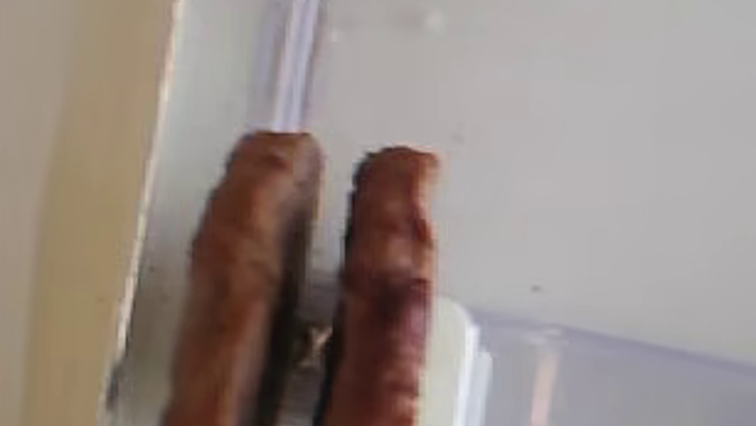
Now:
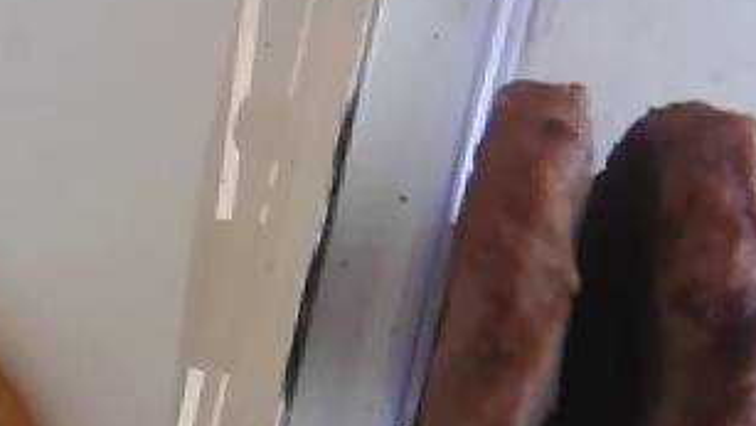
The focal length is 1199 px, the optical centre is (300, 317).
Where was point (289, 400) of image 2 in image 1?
[113, 408]
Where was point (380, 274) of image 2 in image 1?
hidden
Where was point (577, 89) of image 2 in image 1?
[303, 136]
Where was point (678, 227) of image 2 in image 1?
[356, 231]
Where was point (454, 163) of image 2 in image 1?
hidden
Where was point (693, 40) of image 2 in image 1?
[436, 106]
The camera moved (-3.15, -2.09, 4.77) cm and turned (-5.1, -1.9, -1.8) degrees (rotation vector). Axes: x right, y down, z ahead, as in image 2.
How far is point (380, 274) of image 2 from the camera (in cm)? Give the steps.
Same point in image 1: hidden, so can't triangulate
Estimated depth ≈ 24.1 cm
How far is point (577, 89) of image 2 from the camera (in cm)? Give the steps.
Same point in image 1: (303, 136)
Lens distortion: small
With the camera's turn undone = (303, 136) rotated by (5.1, 1.9, 1.8) degrees = (351, 26)
Disparity in x = 351 - 577 = -226 px
Pixels from centre = 351 - 300 = 51 px
Depth = (focal length · move right - pixels from centre · move ahead) / disparity = (1199 · (-3.15) - 51 · 4.77) / (-226) = (-3776.85 - 243.27) / (-226) = -4020.12 / (-226) = 17.8 cm
